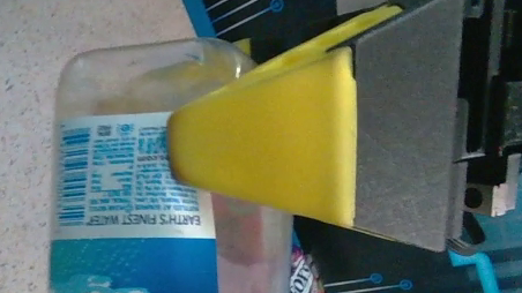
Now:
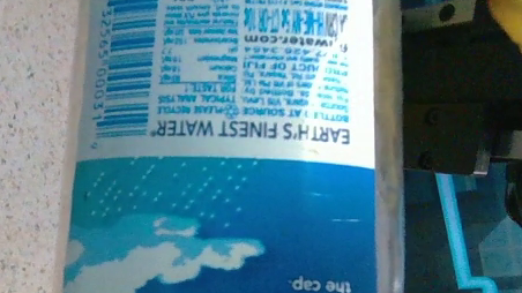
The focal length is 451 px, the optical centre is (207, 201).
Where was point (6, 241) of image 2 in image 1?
out of view
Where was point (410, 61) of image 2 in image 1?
hidden
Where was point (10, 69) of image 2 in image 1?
out of view
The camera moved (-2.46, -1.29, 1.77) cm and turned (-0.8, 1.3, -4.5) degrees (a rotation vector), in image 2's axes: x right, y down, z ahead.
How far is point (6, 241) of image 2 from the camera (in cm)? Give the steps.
In image 1: out of view, so can't triangulate
Depth by eye ≈ 27.0 cm
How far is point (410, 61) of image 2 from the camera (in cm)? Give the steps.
In image 1: hidden, so can't triangulate
Depth by eye ≈ 16.2 cm
